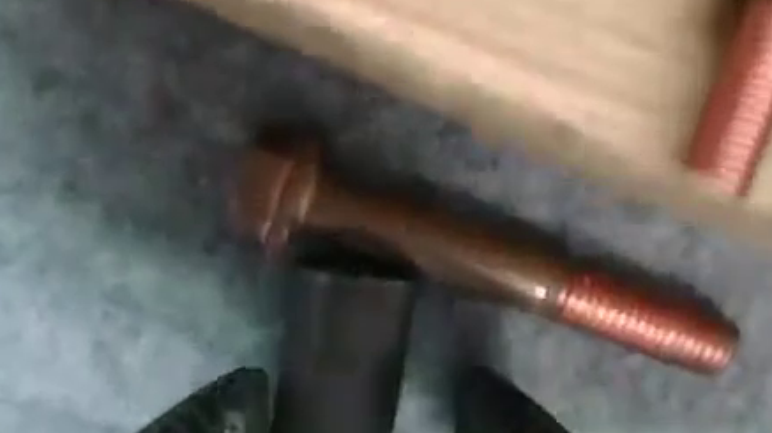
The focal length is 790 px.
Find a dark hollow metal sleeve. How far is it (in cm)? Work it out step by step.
Location: (348, 304)
Endpoints: (280, 374), (398, 393)
Size in the image = √((398 − 280)² + (393 − 374)²) = 120 px
Physical size ≈ 1.7 cm
Depth = focal length × physical size ÷ size in the image = 790 × 1.7 ÷ 120 = 11.2 cm
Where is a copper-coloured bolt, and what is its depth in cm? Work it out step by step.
Location: (285, 195)
Endpoints: (239, 183), (730, 323)
Size in the image = √((730 − 239)² + (323 − 183)²) = 511 px
Physical size ≈ 7.5 cm
Depth = focal length × physical size ÷ size in the image = 790 × 7.5 ÷ 511 = 11.6 cm
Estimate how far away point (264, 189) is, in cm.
11.3
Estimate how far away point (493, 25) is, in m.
0.12
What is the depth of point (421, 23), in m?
0.12
